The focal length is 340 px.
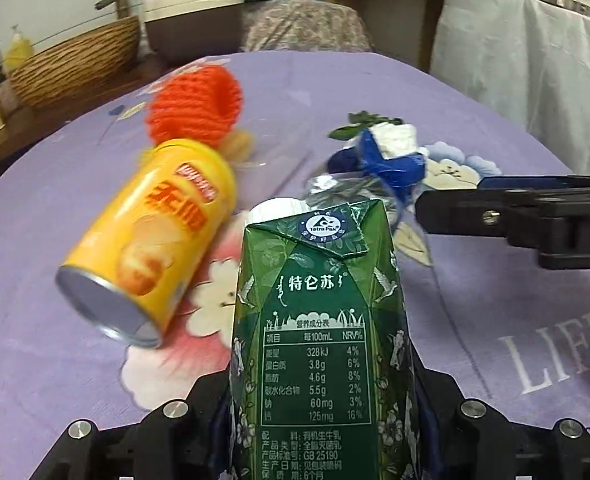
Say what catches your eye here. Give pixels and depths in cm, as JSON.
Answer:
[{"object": "green milk carton", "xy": [322, 385], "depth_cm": 7.0}]

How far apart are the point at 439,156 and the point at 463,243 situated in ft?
0.406

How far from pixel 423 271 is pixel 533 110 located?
0.621m

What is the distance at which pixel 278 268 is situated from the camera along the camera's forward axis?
0.090 meters

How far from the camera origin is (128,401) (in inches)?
5.91

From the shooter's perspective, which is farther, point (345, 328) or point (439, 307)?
point (439, 307)

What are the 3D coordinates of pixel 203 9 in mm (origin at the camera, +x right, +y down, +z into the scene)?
(-202, -482, 583)

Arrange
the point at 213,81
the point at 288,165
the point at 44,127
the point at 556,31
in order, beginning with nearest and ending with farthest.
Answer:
the point at 213,81 < the point at 288,165 < the point at 556,31 < the point at 44,127

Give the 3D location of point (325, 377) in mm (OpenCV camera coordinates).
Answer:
(6, 30, 71)

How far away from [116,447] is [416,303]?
0.552 ft

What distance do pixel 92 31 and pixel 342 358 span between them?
2.756 ft

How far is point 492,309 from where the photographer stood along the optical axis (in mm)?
178

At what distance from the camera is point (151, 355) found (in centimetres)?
17.0

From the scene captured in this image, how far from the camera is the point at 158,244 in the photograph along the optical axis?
0.518ft

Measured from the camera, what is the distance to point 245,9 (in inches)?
30.50

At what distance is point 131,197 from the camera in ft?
0.548

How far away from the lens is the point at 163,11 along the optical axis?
0.565 meters

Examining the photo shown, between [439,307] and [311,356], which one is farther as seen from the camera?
[439,307]
